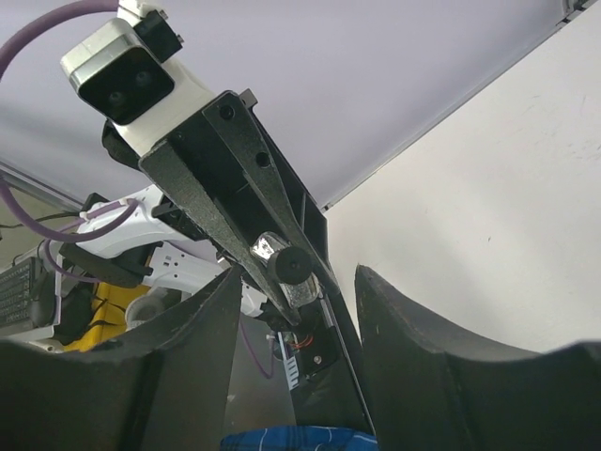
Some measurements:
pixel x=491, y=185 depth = 616 millimetres
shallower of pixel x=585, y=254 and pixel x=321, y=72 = pixel x=585, y=254
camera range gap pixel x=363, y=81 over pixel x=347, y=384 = 134 millimetres
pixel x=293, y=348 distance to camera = 717 millimetres
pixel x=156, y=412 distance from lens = 60 millimetres
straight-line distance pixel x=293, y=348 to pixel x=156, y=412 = 686 millimetres
